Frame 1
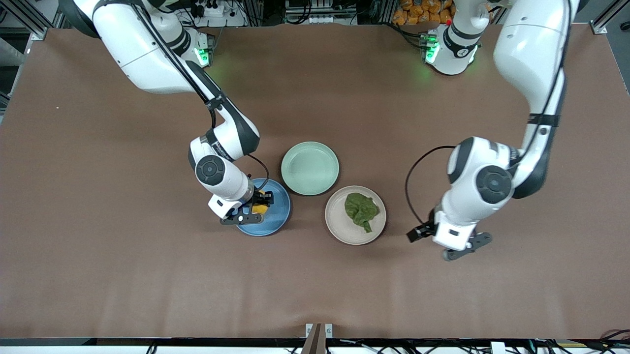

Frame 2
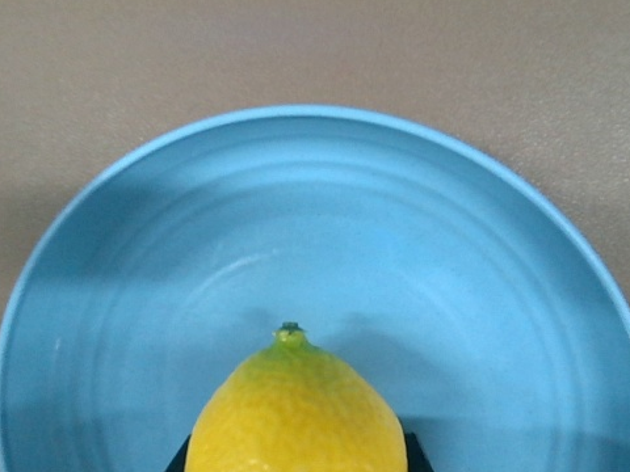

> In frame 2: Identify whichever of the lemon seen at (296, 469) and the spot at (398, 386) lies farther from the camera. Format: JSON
{"answer": "spot at (398, 386)"}
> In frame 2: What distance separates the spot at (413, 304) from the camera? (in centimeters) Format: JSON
{"answer_cm": 15.6}
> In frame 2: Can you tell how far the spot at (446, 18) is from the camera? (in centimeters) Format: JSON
{"answer_cm": 15.3}
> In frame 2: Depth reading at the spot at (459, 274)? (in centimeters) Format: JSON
{"answer_cm": 15.1}
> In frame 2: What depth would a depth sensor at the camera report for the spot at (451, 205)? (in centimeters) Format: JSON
{"answer_cm": 14.6}
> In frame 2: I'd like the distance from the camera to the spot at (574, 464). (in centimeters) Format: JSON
{"answer_cm": 14.4}
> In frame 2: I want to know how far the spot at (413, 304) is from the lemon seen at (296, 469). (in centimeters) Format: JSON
{"answer_cm": 6.7}
